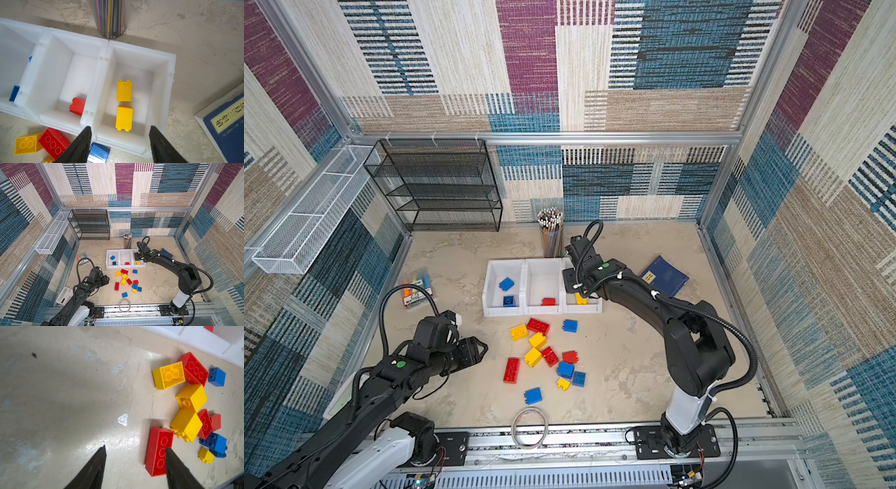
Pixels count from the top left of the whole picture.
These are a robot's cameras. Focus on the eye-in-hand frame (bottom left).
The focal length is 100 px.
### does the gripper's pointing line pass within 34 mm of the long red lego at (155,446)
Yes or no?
no

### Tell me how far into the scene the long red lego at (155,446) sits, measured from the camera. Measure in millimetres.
157 mm

